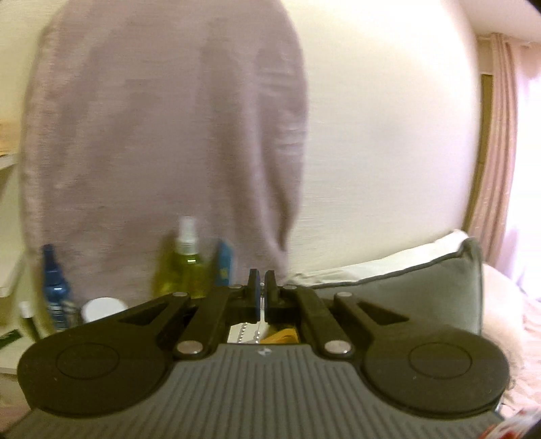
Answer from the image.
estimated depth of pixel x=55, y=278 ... 21 cm
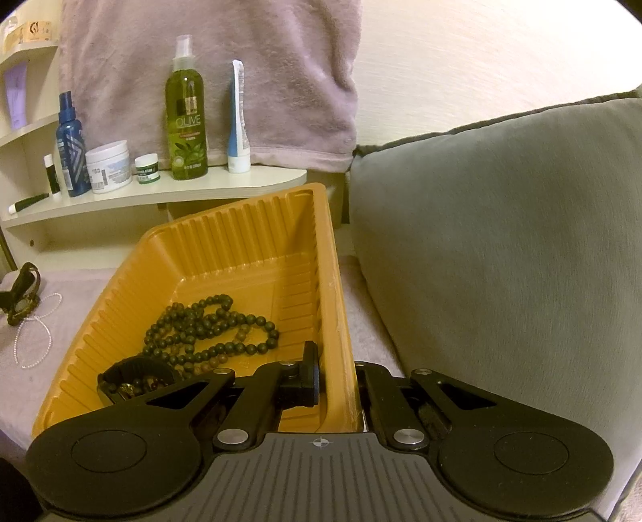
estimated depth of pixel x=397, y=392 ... 8 cm
